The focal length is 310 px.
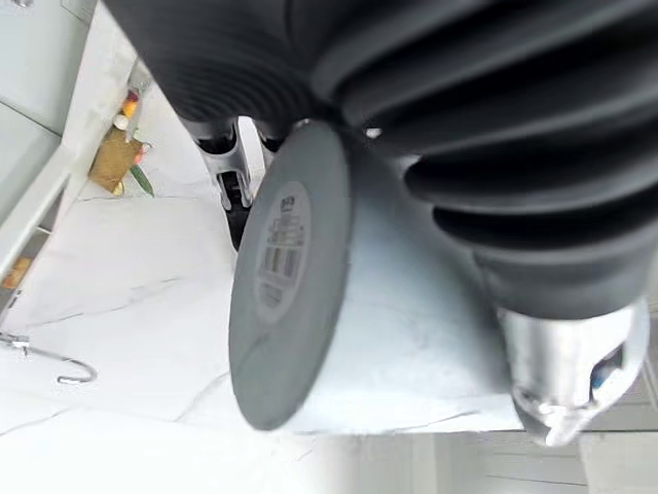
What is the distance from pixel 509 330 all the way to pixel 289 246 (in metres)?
0.058

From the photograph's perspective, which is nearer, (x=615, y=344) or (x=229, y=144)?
(x=615, y=344)

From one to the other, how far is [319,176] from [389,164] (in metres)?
0.018

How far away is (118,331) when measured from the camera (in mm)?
930

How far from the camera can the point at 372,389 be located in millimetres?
68

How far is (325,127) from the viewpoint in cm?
8.3

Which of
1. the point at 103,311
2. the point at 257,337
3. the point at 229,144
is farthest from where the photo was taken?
the point at 103,311

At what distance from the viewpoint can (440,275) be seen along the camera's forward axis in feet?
0.242

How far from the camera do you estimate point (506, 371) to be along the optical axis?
0.267 feet

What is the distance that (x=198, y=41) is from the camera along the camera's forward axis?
63 millimetres

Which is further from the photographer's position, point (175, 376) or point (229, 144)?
point (175, 376)

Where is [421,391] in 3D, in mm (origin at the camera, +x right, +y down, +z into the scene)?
(19, 32, 72)

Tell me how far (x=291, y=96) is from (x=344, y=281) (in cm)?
5.1

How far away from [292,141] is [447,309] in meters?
0.066

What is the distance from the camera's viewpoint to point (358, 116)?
6.3 cm

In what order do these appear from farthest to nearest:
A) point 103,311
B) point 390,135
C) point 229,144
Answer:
point 103,311 > point 229,144 > point 390,135

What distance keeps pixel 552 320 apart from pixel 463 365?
0.023 m

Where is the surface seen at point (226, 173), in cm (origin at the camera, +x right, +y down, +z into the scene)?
(-4.7, -3.4, 13.1)

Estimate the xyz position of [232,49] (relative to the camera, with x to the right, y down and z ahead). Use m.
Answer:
(-0.022, -0.043, 0.065)

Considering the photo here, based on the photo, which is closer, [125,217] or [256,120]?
[256,120]

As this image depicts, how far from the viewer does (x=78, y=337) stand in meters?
0.884

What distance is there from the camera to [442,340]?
73mm
